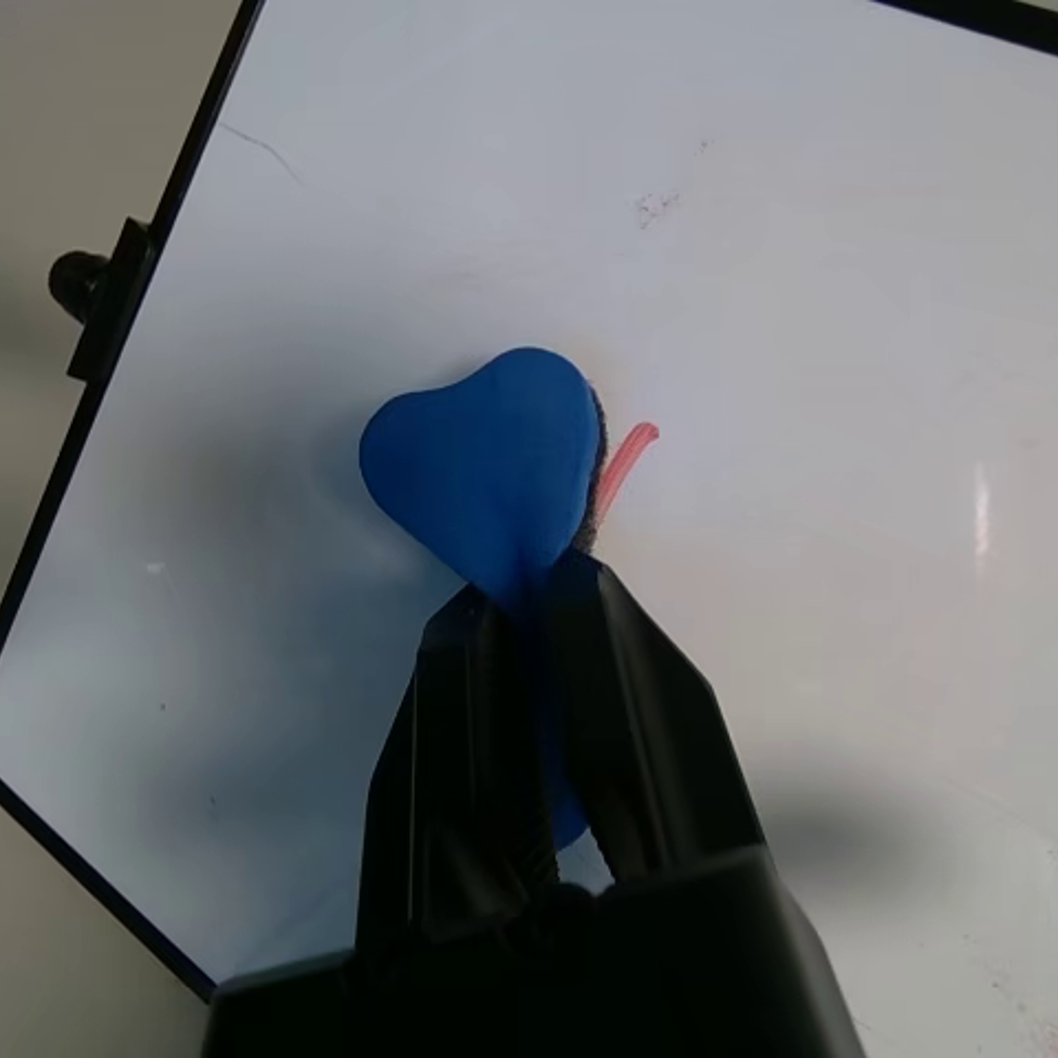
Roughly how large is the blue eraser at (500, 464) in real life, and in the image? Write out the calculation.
True span ≈ 3.4 cm
Opposite edges: (428, 550), (579, 372)
Span in the image = √((579 - 428)² + (550 - 372)²) = 233 px
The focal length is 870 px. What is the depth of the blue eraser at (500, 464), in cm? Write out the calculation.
Distance from the camera = focal length · true span / span in the image = 870 · 3.4 / 233 = 12.7 cm
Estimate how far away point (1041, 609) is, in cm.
13.0
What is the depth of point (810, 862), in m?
0.141
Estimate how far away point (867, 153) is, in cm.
13.6
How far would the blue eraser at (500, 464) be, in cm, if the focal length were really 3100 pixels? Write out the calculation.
Distance from the camera = focal length · true span / span in the image = 3100 · 3.4 / 233 = 45.2 cm
